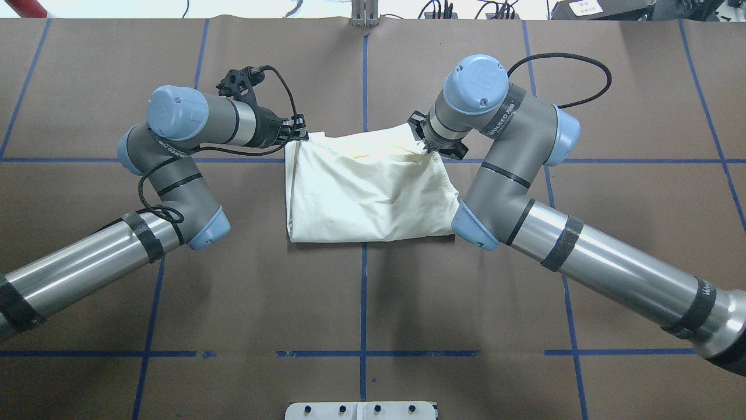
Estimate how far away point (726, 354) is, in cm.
47.2
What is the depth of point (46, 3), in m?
1.19
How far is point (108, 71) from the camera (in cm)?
97.3
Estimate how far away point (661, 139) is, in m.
0.93
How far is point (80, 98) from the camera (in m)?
0.94
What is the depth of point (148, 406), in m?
0.72
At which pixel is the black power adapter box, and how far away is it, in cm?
(563, 10), 112.0 cm
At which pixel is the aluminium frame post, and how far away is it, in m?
(364, 13), 0.992 m
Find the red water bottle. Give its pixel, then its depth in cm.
(25, 9), 112.4 cm
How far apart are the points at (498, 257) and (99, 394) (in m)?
0.78
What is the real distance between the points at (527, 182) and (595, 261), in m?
0.13
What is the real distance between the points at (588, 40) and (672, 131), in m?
0.30
